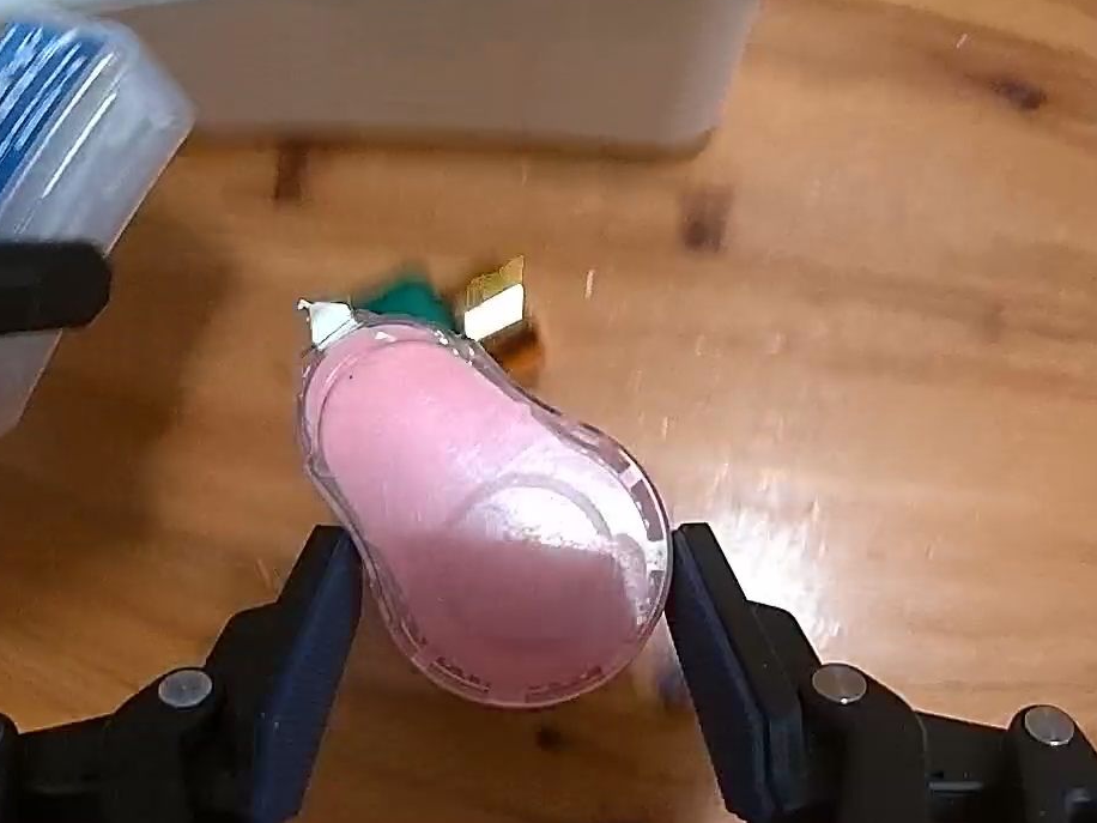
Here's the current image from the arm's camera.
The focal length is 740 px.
Identify the one closer to the camera: the pink tape dispenser or the large white bin. The pink tape dispenser.
The large white bin @ [612, 37] from the pink tape dispenser @ [513, 534], distance in mm? 116 mm.
Wider than 100 mm? I mean the pink tape dispenser. No.
